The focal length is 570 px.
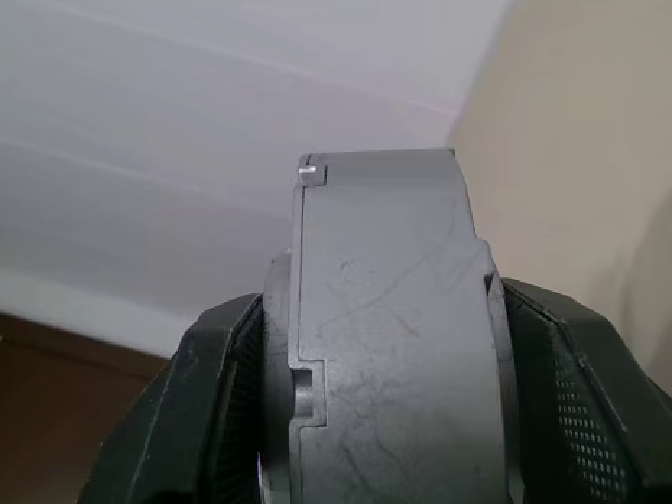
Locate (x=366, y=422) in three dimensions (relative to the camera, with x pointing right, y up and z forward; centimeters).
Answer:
(0.4, -2.2, 7.4)

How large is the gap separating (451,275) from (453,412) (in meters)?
0.020

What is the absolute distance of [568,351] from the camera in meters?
0.070

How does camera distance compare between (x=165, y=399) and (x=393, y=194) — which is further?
(x=393, y=194)

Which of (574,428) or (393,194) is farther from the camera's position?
(393,194)

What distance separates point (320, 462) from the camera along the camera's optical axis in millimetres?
72

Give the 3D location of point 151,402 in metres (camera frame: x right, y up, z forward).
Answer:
(-0.022, -0.017, 0.066)

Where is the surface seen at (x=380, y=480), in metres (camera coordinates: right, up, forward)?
(0.006, -0.029, 0.072)

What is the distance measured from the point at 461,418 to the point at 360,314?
19mm

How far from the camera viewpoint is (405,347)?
0.078 meters

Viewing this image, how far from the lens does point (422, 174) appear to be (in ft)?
0.326

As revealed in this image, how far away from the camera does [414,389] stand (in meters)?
0.075

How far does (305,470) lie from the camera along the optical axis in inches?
2.81

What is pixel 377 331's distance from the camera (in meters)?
0.079

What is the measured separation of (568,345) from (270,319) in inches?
1.63

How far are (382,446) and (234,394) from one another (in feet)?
0.066

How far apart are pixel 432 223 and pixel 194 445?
49 millimetres

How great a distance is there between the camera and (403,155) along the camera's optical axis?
106 millimetres

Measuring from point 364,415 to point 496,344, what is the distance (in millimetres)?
22

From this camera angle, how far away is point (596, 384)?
6.5 cm
